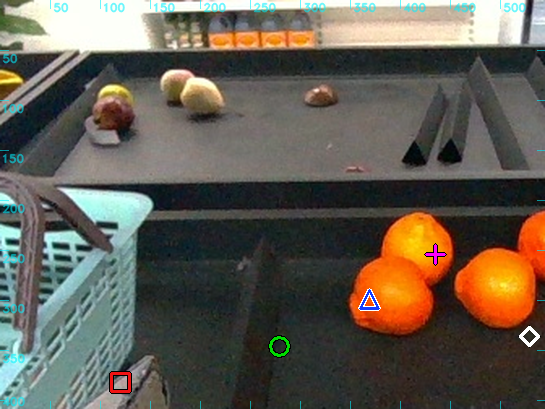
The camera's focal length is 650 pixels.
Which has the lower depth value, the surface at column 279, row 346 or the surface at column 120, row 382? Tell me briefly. The surface at column 120, row 382 is closest.
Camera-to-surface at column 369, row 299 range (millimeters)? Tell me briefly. I'd say 741 mm.
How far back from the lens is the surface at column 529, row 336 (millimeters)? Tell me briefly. That's 719 mm.
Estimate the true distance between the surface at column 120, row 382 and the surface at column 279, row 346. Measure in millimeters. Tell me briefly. It's about 682 mm.
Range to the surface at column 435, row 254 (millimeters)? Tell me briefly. The depth is 789 mm.
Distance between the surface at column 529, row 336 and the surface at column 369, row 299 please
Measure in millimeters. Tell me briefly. 194 mm or so.
